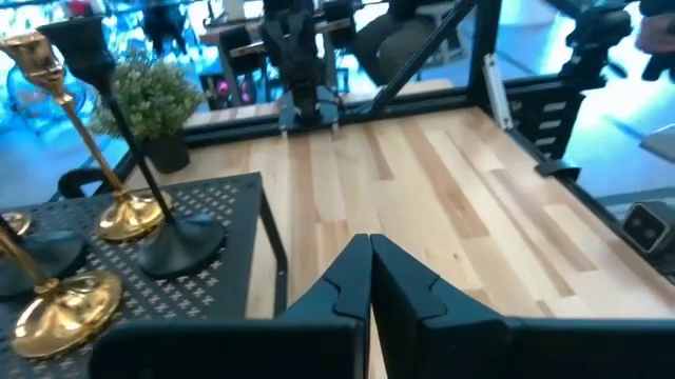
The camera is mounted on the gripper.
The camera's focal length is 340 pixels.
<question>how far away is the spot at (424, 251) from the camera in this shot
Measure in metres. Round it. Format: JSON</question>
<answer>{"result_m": 0.44}</answer>
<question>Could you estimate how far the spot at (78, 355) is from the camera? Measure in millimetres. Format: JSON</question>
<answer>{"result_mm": 220}</answer>
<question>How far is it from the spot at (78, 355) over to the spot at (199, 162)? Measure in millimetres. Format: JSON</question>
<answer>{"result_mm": 523}</answer>
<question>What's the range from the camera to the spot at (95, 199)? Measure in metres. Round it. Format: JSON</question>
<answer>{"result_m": 0.37}</answer>
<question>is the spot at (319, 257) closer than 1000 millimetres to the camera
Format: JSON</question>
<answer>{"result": true}</answer>
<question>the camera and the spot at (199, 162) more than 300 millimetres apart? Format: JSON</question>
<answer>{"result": true}</answer>
